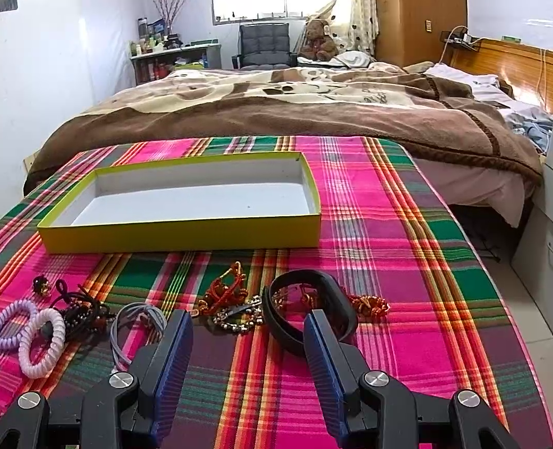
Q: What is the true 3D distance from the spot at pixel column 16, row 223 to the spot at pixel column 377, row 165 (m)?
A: Looks like 0.51 m.
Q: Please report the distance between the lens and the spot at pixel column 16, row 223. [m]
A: The spot at pixel column 16, row 223 sits about 0.33 m away.
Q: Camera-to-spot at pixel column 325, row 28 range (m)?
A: Roughly 2.44 m.
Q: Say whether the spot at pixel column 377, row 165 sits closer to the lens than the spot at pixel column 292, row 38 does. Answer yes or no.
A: Yes
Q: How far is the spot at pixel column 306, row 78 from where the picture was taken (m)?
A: It's roughly 1.40 m from the lens.
